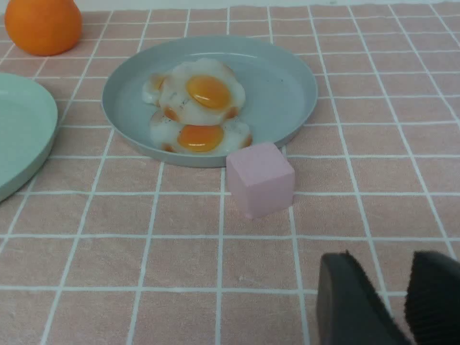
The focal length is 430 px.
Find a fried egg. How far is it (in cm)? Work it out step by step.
Position in the image: (179, 138)
Edge pixels: (149, 129), (251, 140)
Apparent size = sqrt((251 - 149)**2 + (140 - 129)**2) = 103 px
Actual size ~ 8.6 cm
Distance = focal length * actual size / apparent size = 430 * 8.6 / 103 = 35.9 cm
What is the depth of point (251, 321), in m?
0.243
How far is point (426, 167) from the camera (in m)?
0.324
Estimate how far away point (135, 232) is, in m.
0.292
